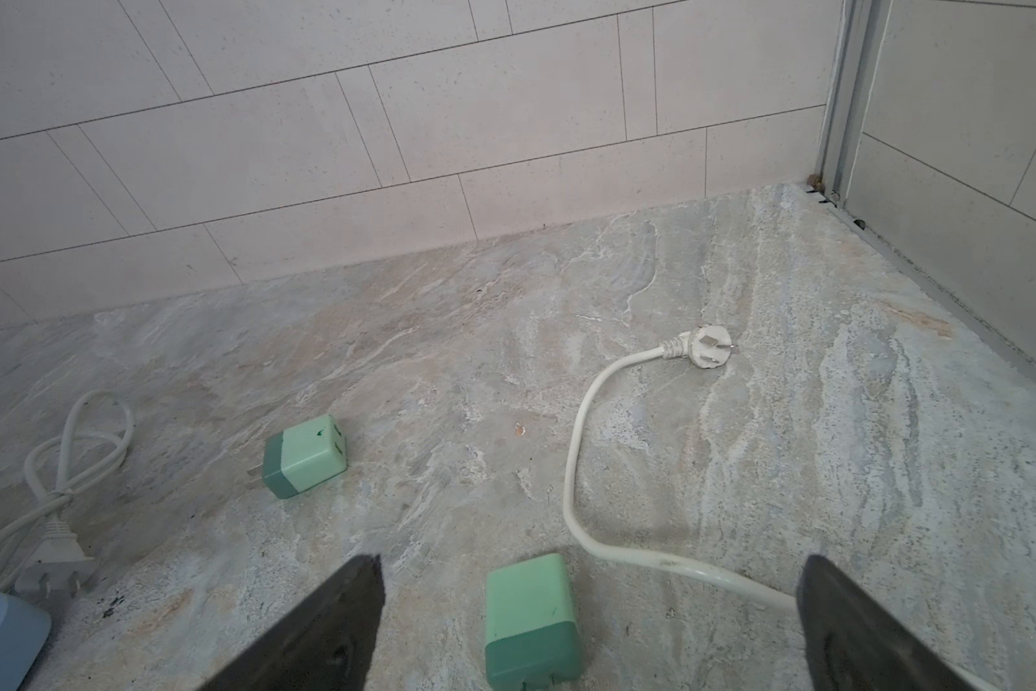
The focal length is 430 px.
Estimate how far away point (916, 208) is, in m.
0.447
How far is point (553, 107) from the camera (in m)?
0.506
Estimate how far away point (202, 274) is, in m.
0.593
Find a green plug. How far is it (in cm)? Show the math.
Pixel: (305, 452)
Opposite edges: (287, 428), (316, 484)
Size in the image = √((316 - 287)² + (484 - 428)²) = 63 px
True size ≈ 4.4 cm
Depth = focal length · true size / size in the image = 430 · 4.4 / 63 = 30.0 cm
